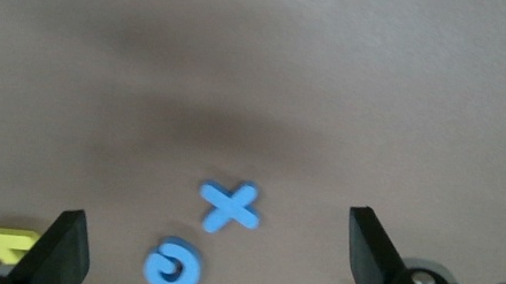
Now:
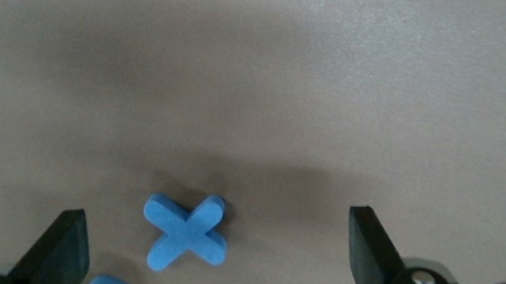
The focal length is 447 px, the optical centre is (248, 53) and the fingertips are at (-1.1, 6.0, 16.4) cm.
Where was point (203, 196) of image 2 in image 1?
[242, 182]
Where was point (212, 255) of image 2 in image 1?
[249, 222]
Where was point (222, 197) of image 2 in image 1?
[255, 182]
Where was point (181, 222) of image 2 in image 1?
[226, 199]
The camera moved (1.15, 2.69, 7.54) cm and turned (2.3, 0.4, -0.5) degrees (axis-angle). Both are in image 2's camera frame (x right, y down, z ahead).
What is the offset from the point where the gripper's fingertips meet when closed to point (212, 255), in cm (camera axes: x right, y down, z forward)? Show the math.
In image 1: (249, 222)
Lens distortion: small
With the camera's turn undone = (249, 222) rotated by (-2.3, -0.4, 0.5) degrees = (244, 243)
Shift in x = 244 − 212 = 32 px
Pixels from centre = 244 − 248 = -4 px
Depth = (focal length × move right − pixels from centre × move ahead) ÷ shift = (447 × 1.15 − (-4) × 7.54) ÷ 32 = (514.05 − (-30.16)) ÷ 32 = 544.21 ÷ 32 = 17.0 cm
Right of the camera = (x − centre x) × depth ÷ focal length = (212 − 248) × 17.0 ÷ 447 = -1.4 cm
Down from the camera = (y − centre y) × depth ÷ focal length = (255 − 53) × 17.0 ÷ 447 = 7.7 cm
Offset = (right, down, depth) − fingertips = (-1.4, 7.7, 17.0) − (-1.1, 6.0, 16.4) = (-0.3, 1.7, 0.6) cm
Would the fingertips close on that exact spot? no
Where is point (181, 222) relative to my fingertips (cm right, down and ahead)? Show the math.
In image 1: (226, 199)
Lens distortion: small
With the camera's turn undone = (226, 199) rotated by (-2.3, -0.4, 0.5) degrees = (221, 219)
Shift in x = 221 − 181 = 40 px
Pixels from centre = 221 − 248 = -27 px
Depth = (focal length × move right − pixels from centre × move ahead) ÷ shift = (447 × 1.15 − (-27) × 7.54) ÷ 40 = (514.05 − (-203.58)) ÷ 40 = 717.63 ÷ 40 = 17.9 cm
Right of the camera = (x − centre x) × depth ÷ focal length = (181 − 248) × 17.9 ÷ 447 = -2.7 cm
Down from the camera = (y − centre y) × depth ÷ focal length = (222 − 53) × 17.9 ÷ 447 = 6.8 cm
Offset = (right, down, depth) − fingertips = (-2.7, 6.8, 17.9) − (-1.1, 6.0, 16.4) = (-1.6, 0.8, 1.5) cm
Would the fingertips close on that exact spot? maybe
